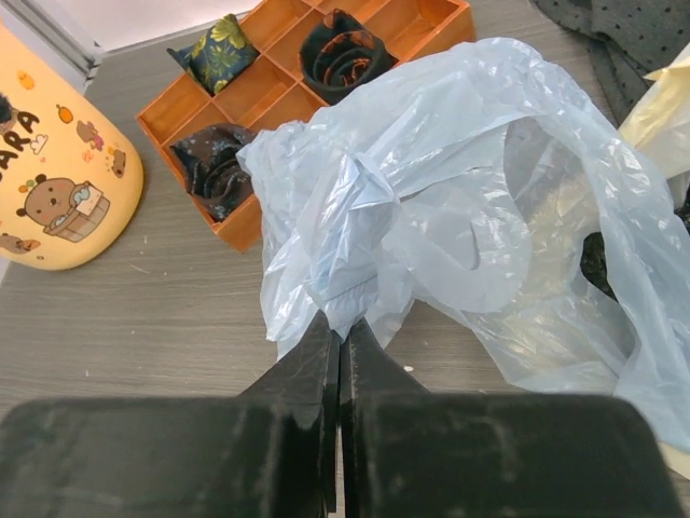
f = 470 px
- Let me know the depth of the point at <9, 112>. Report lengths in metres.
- 0.220 metres
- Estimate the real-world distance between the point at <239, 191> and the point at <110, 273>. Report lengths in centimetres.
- 22.8 centimetres
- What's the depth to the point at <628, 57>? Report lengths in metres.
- 0.396 metres
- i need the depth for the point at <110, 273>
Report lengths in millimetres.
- 574 millimetres
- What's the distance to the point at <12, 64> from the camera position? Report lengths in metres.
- 0.453 metres
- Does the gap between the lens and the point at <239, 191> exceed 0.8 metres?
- no
